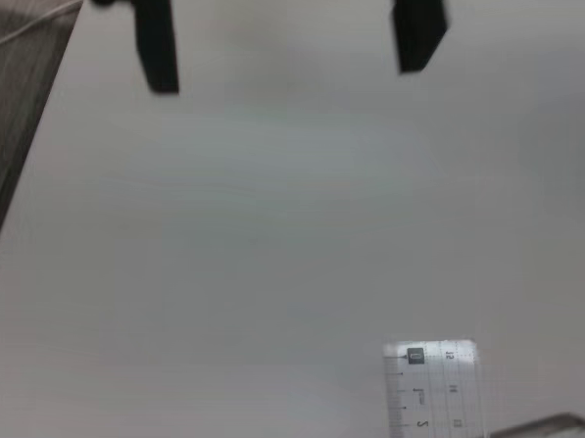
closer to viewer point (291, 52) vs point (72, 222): point (72, 222)
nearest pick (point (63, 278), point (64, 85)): point (63, 278)
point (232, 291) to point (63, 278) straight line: 71 mm
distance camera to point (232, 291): 255 mm
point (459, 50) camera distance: 307 mm
